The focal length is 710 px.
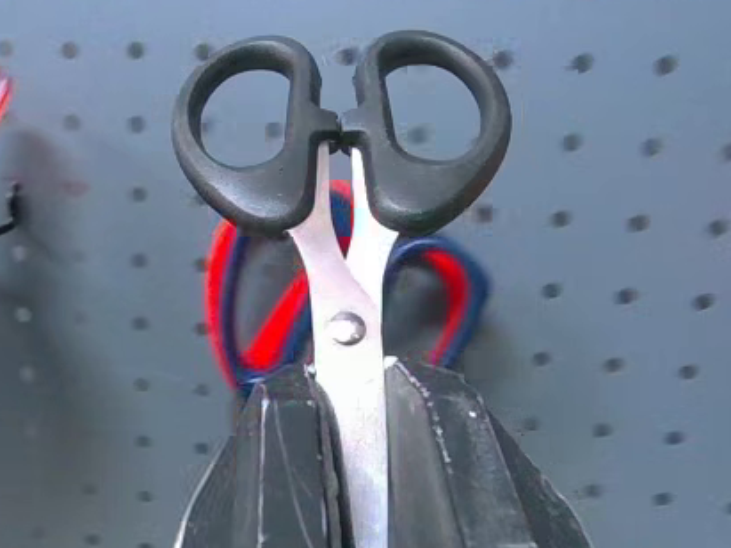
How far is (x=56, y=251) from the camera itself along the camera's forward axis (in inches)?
9.83

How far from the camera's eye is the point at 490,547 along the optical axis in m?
0.065

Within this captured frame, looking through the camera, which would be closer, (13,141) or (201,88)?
(201,88)

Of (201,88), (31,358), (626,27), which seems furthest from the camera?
(31,358)

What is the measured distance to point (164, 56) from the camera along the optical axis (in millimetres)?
236

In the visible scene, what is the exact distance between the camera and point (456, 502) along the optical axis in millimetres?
70

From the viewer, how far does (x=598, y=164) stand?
0.232 metres

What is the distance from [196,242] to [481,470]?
187mm

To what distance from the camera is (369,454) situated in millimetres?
96

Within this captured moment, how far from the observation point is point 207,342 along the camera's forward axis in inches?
9.89

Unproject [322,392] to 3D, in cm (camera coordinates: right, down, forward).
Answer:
(-0.6, 1.7, 9.8)

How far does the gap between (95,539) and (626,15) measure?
27.1cm

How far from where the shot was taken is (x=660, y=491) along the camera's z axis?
252 mm

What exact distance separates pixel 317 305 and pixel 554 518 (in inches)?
1.90

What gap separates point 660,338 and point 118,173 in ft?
0.631

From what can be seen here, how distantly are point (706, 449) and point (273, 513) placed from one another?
224mm

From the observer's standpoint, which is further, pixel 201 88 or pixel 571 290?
pixel 571 290

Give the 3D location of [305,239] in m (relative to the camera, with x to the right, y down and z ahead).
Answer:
(-0.010, -0.005, 0.110)

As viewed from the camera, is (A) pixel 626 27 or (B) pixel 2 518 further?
(B) pixel 2 518

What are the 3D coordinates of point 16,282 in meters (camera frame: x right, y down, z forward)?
(-0.131, 0.003, 0.253)

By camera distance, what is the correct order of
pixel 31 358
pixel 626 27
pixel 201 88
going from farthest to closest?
pixel 31 358 > pixel 626 27 > pixel 201 88

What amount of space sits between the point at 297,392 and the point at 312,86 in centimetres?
6.1

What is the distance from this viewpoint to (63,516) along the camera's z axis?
273 millimetres
